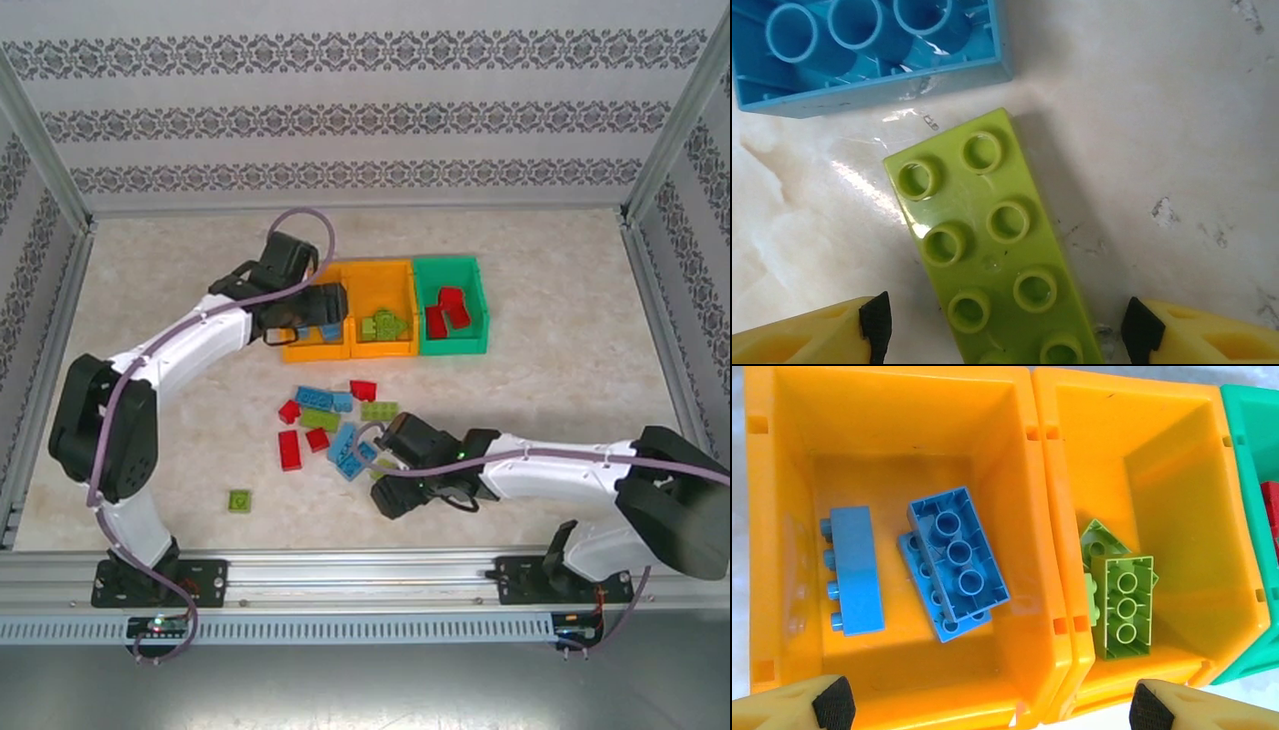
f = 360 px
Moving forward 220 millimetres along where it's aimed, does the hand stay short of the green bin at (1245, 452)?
no

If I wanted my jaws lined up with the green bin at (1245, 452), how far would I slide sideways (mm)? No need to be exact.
right by 147

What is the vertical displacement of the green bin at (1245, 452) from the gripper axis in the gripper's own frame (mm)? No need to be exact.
up by 40

